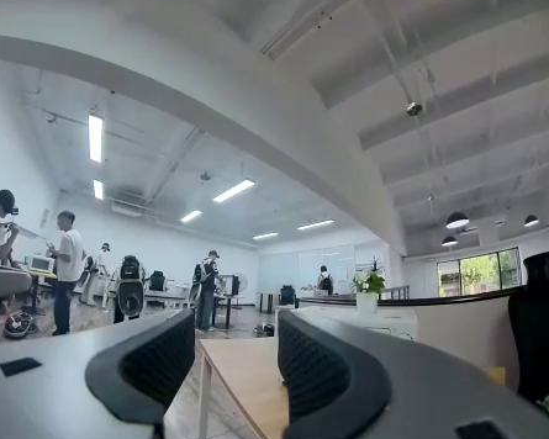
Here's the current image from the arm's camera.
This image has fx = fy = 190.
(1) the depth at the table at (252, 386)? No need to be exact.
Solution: 49 cm
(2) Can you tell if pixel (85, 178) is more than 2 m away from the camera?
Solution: yes
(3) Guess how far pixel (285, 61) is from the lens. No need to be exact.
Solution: 195 cm
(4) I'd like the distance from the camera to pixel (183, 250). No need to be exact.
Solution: 555 cm
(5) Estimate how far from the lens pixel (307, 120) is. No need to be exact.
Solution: 198 cm
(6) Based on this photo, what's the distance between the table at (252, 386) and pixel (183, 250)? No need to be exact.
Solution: 586 cm
